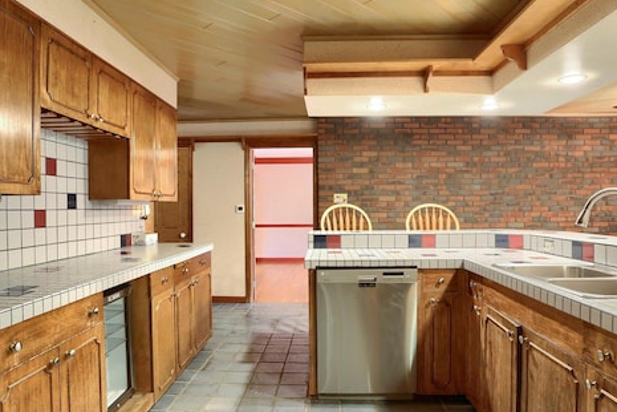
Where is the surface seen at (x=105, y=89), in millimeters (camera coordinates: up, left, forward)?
(661, 1161, 2500)

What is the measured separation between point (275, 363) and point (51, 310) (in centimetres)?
205

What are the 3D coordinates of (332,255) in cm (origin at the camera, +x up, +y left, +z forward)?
(-31, -15, 268)

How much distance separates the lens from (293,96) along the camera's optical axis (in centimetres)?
447

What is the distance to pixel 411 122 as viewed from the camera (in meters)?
5.22

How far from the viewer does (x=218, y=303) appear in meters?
5.37

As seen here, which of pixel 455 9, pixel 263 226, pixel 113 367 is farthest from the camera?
pixel 263 226

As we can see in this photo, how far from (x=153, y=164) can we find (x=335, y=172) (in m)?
2.49

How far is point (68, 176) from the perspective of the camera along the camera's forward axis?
8.53 ft

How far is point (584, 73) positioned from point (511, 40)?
60 cm

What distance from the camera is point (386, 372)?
249cm

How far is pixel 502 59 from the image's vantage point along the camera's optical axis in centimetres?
304

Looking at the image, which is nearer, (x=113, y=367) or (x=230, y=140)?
(x=113, y=367)

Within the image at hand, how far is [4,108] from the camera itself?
5.46 ft

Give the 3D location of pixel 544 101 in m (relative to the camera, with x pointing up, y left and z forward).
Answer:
(0.85, -1.93, 3.62)

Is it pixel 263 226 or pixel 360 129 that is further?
pixel 263 226

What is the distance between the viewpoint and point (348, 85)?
3.29 m

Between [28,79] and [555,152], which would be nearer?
[28,79]

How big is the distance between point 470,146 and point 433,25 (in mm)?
2679

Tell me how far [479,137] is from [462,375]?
3.46 metres

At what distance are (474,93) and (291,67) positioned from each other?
4.71 feet

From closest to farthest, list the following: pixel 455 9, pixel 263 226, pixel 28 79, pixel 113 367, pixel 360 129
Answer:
1. pixel 28 79
2. pixel 113 367
3. pixel 455 9
4. pixel 360 129
5. pixel 263 226

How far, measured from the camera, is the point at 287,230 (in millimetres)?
9481
